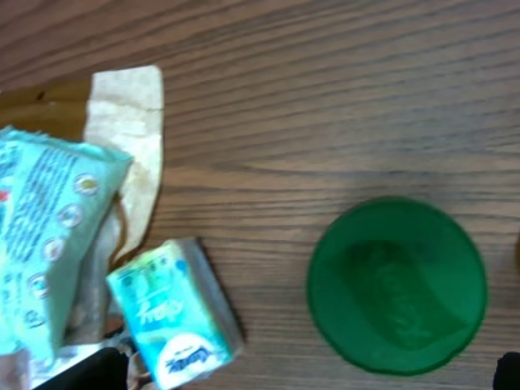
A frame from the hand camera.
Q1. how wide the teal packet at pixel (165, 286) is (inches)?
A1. 2.1 in

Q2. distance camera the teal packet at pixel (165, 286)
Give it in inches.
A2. 8.7 in

